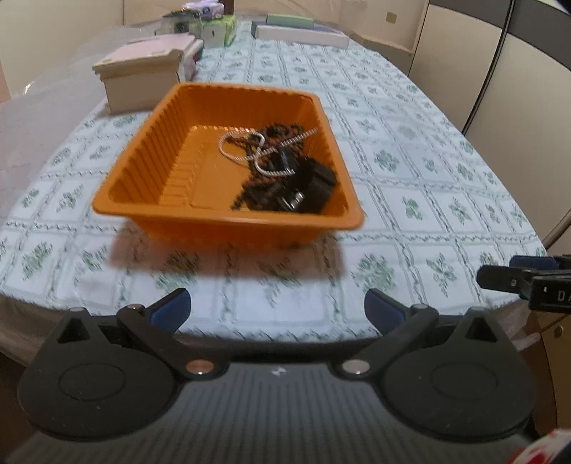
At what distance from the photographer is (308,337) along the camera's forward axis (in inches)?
7.70

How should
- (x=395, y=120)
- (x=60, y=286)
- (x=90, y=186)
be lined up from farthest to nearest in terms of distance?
(x=395, y=120)
(x=90, y=186)
(x=60, y=286)

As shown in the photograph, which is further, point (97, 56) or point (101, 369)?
point (97, 56)

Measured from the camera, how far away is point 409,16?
1.46 metres

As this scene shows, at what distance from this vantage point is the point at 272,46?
2.484 feet

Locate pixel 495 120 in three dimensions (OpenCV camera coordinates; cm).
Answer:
(116.2, -58.4, 100.2)

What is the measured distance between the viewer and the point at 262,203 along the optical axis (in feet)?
0.78

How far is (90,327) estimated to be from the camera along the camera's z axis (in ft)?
0.21

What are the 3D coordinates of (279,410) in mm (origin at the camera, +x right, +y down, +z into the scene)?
(0, 37, 46)

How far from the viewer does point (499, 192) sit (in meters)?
0.38

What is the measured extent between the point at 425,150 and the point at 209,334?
1.490 feet

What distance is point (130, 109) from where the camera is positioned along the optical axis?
0.42m

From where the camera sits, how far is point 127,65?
0.35m

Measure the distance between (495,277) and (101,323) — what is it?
8.49 inches

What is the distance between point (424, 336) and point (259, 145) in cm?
29.3

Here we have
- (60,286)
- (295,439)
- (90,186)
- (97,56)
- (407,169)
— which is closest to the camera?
(295,439)

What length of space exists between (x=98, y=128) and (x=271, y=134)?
1.050 feet

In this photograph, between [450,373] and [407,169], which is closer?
[450,373]

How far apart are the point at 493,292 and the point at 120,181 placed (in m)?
0.41

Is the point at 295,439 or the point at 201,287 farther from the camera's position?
the point at 201,287

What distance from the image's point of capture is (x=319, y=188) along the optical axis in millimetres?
222

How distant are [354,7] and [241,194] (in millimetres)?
2104

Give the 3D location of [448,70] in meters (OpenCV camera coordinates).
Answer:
(1.145, -1.071, 1.308)
